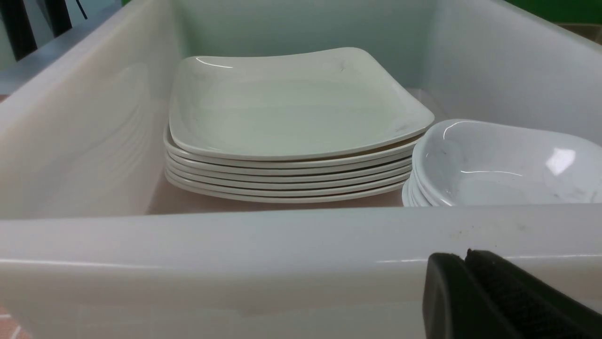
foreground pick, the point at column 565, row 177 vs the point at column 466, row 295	The point at column 466, row 295.
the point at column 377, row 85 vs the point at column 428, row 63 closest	The point at column 377, row 85.
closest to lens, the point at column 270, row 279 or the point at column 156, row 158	The point at column 270, row 279.
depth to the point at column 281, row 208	14.3 inches.
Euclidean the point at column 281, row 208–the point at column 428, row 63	13.6 inches.
